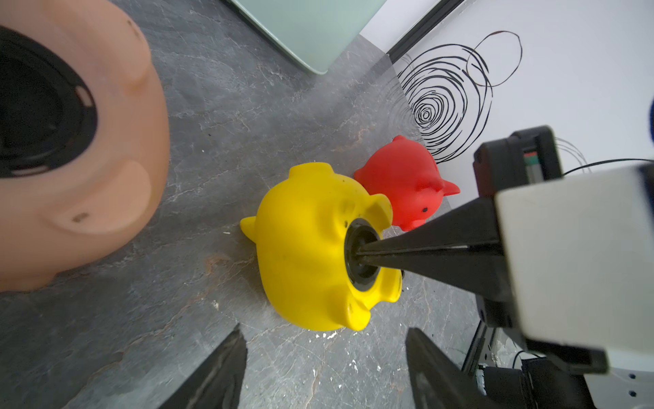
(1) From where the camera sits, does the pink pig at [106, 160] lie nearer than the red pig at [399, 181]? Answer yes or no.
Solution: yes
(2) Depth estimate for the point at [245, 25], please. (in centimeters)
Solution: That's 29.5cm.
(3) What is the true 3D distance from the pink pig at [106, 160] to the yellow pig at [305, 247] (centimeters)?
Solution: I'd say 9.4cm.
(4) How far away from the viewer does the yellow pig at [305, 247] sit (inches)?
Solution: I'd say 5.4in.
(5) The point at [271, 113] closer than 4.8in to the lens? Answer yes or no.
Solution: no
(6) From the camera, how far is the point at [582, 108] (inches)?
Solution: 19.3in.
